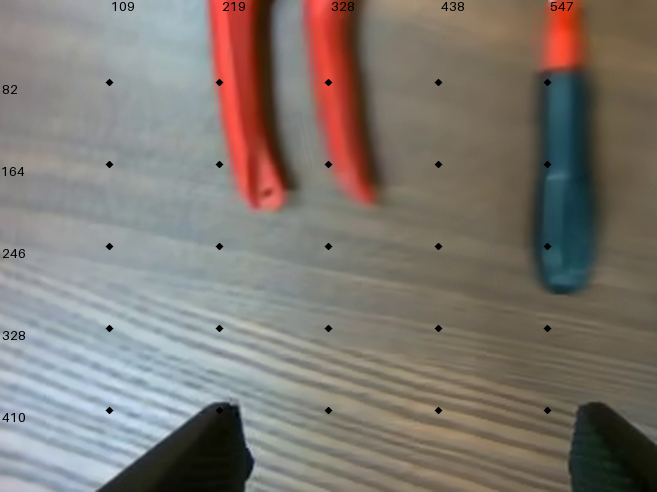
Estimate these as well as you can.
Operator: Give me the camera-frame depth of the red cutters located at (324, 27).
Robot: 0.20 m
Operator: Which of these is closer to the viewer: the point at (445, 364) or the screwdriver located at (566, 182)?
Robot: the screwdriver located at (566, 182)
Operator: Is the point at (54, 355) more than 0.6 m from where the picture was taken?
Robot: no
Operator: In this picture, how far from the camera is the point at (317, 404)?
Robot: 0.25 m
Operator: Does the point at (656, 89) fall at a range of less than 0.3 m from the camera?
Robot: yes
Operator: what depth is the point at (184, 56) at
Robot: 0.22 m
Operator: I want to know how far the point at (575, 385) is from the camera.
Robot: 0.23 m
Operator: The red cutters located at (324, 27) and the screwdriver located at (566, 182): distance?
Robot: 0.09 m
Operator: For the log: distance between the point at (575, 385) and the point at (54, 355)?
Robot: 0.20 m
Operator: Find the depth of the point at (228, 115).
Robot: 0.21 m
